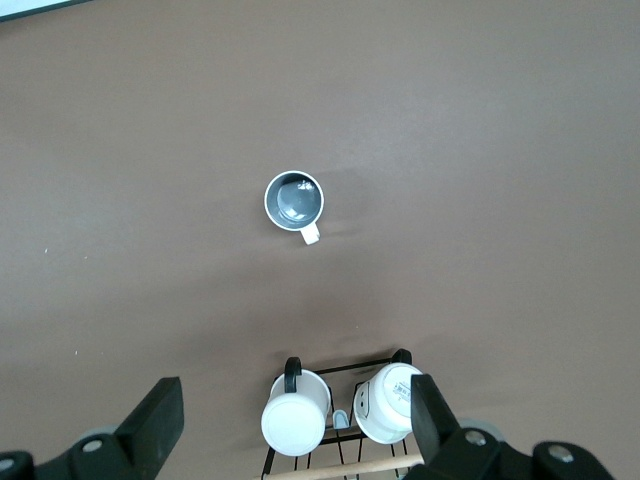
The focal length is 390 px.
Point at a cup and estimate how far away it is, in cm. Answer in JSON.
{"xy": [294, 197], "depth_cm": 62.6}
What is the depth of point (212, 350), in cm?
67.5
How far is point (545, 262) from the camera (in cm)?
62.5
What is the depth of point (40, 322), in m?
0.68
